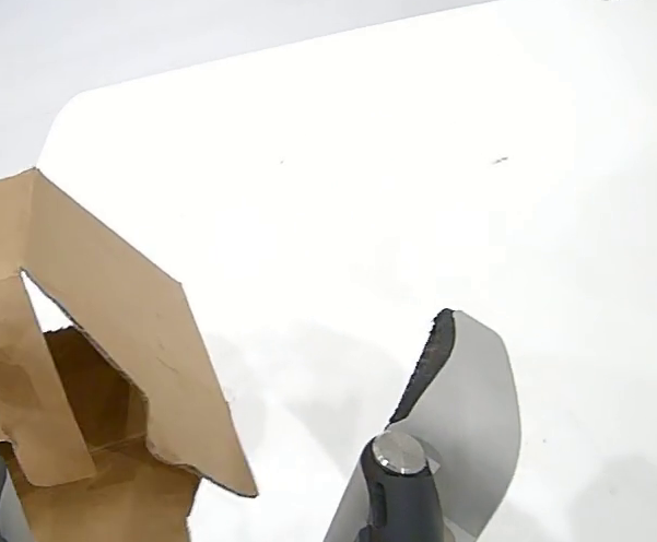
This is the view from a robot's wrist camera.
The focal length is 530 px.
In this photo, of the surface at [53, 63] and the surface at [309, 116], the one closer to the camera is the surface at [309, 116].
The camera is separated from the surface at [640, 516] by 31 cm.
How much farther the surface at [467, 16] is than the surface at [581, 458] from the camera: 16 cm.
